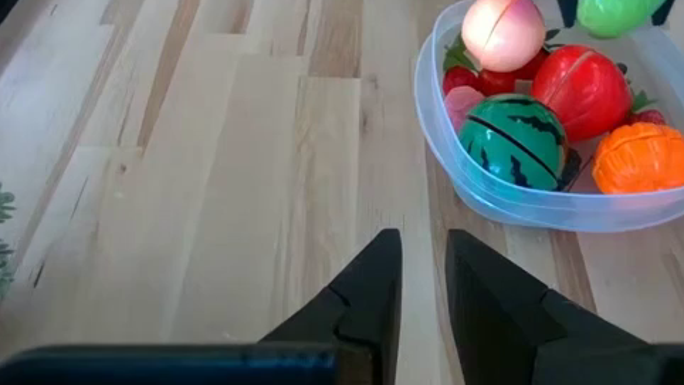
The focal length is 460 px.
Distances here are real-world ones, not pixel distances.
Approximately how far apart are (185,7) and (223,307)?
25.3cm

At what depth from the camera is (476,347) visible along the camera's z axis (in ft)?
0.27

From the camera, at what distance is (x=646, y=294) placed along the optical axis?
0.24 metres

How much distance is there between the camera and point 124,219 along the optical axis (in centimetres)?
27.6

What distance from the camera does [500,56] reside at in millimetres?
273

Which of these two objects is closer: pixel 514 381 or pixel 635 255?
pixel 514 381

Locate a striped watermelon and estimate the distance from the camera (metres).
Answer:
[514, 139], 0.229 metres

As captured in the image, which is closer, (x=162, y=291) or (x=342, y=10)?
(x=162, y=291)

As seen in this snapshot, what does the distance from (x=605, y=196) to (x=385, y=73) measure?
175 millimetres

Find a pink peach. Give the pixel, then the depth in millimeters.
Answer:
[503, 30], 262 millimeters

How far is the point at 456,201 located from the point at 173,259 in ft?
0.54

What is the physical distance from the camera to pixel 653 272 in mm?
245

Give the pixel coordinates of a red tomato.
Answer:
(583, 87)

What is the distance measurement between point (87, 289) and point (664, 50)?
0.42 metres

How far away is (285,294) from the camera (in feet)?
0.82

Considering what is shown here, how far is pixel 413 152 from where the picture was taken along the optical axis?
0.29 m

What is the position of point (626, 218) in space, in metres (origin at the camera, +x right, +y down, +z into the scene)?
(0.156, 0.014, 0.237)

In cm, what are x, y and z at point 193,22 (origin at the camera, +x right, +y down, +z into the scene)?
(-11.5, -13.4, 36.8)

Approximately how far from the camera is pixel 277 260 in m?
0.26

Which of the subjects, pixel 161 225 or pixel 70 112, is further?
pixel 70 112
